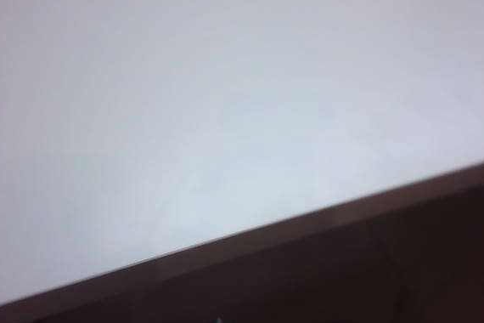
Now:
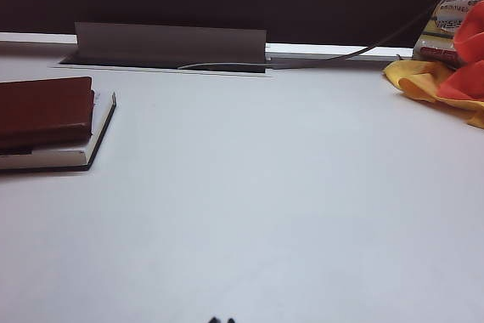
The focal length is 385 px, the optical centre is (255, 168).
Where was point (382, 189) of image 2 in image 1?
[275, 31]
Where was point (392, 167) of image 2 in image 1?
[283, 6]
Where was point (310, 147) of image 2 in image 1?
[194, 9]
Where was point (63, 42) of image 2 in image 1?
out of view
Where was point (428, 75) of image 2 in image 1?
out of view
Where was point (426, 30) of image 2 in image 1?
out of view
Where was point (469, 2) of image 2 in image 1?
out of view
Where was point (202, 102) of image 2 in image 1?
out of view
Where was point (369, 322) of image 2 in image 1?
[275, 158]
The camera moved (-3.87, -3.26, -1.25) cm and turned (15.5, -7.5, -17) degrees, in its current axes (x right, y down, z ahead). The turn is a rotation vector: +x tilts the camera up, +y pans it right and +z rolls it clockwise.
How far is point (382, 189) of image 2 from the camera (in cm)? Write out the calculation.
Same point in image 1: (275, 31)
Lens distortion: small
Corrected for the turn = (275, 31) rotated by (-15.5, 7.5, 17) degrees = (346, 156)
Shift in x = 346 − 382 = -36 px
Pixels from centre = 346 − 255 = 91 px
Depth = (focal length × move right − pixels from centre × move ahead) / shift = (385 × (-3.87) − 91 × (-1.25)) / (-36) = (-1489.95 − (-113.75)) / (-36) = -1376.2 / (-36) = 38.2 cm
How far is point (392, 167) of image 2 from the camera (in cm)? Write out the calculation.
Same point in image 1: (283, 6)
Lens distortion: small
Corrected for the turn = (283, 6) rotated by (-15.5, 7.5, 17) degrees = (360, 136)
Shift in x = 360 − 392 = -32 px
Pixels from centre = 360 − 255 = 105 px
Depth = (focal length × move right − pixels from centre × move ahead) / shift = (385 × (-3.87) − 105 × (-1.25)) / (-32) = (-1489.95 − (-131.25)) / (-32) = -1358.7 / (-32) = 42.5 cm
